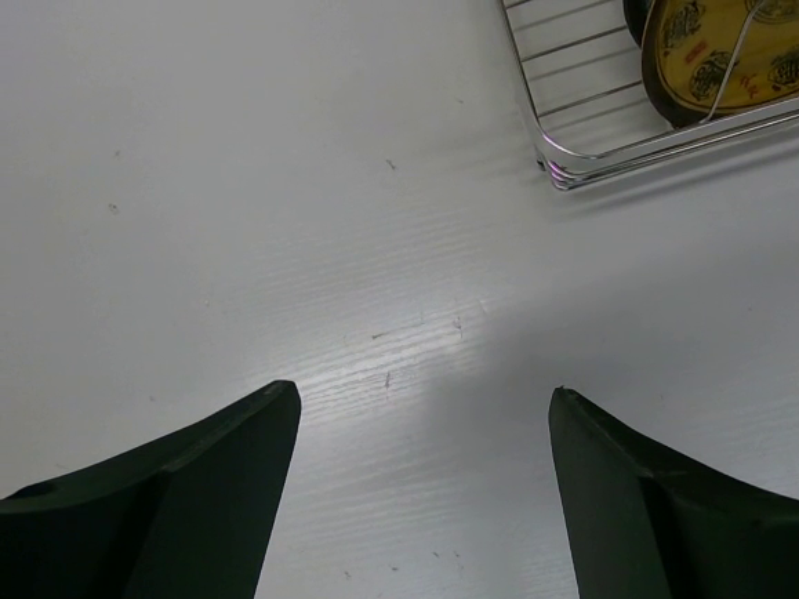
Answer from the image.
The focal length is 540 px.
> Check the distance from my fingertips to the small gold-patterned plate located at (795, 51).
Around 0.246 m, I'd say.
